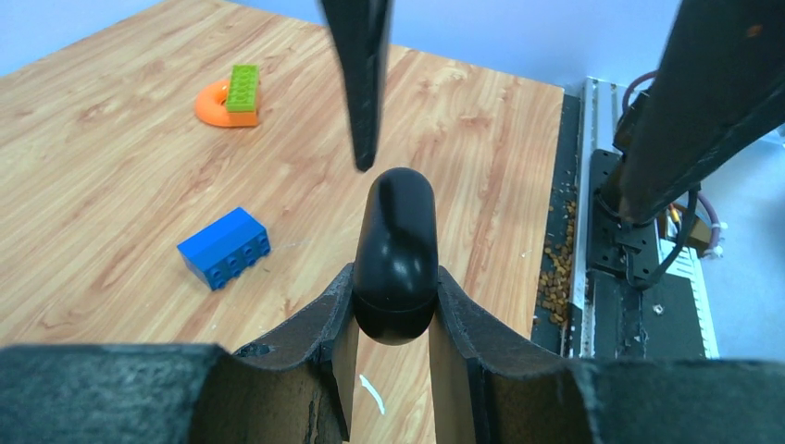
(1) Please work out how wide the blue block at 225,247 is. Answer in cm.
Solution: Looks like 6.7 cm.
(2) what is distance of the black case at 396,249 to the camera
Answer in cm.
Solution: 11.5 cm from the camera.
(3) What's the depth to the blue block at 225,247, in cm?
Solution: Roughly 33.7 cm.
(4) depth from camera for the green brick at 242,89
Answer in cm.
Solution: It's about 49.5 cm away.
